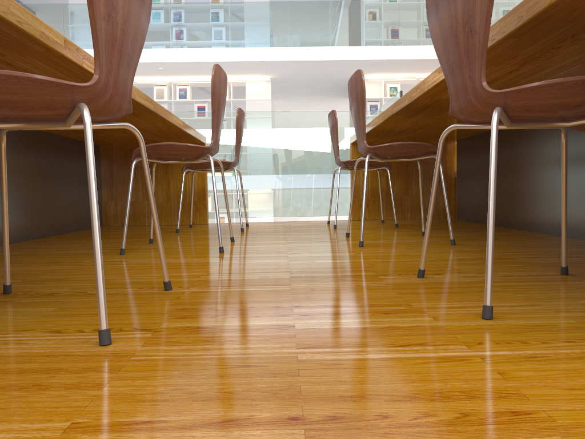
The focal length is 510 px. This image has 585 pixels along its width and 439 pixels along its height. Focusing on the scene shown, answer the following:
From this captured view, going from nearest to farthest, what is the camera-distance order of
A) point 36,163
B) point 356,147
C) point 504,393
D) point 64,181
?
point 504,393 → point 36,163 → point 64,181 → point 356,147

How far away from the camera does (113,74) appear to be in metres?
0.89

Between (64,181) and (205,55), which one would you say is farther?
(205,55)

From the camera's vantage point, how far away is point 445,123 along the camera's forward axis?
104 inches

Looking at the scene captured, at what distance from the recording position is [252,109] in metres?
9.43

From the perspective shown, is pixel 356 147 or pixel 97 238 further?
pixel 356 147

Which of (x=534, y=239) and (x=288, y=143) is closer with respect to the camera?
(x=534, y=239)

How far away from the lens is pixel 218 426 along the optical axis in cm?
48

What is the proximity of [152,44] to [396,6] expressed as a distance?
404 cm

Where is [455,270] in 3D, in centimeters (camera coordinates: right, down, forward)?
(44, 14, 136)

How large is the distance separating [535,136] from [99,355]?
2349 mm

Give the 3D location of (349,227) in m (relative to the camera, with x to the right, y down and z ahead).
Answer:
(0.26, 0.04, 2.36)

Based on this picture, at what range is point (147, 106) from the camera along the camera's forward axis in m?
1.98

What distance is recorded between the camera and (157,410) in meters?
0.51

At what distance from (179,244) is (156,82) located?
7.82 m

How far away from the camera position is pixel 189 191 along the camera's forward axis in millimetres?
3517

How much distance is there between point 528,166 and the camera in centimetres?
253

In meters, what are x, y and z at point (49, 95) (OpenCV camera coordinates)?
(-0.37, -0.19, 0.78)

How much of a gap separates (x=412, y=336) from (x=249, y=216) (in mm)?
2980

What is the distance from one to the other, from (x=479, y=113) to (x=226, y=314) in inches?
25.1

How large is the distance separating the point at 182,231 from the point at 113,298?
1.89 metres

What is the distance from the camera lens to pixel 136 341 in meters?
0.75

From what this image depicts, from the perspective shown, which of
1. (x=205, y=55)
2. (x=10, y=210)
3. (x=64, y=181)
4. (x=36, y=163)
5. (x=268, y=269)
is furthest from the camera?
(x=205, y=55)
